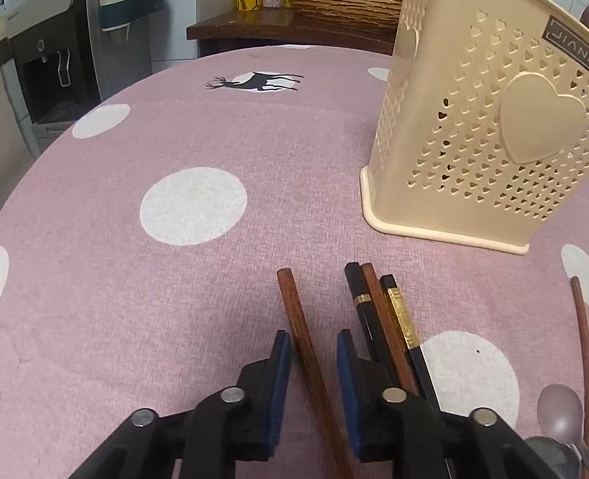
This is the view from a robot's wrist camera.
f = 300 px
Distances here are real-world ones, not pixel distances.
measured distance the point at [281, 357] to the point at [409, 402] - 5cm
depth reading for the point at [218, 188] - 19cm
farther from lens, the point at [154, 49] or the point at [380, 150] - The point at [154, 49]
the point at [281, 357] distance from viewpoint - 10cm
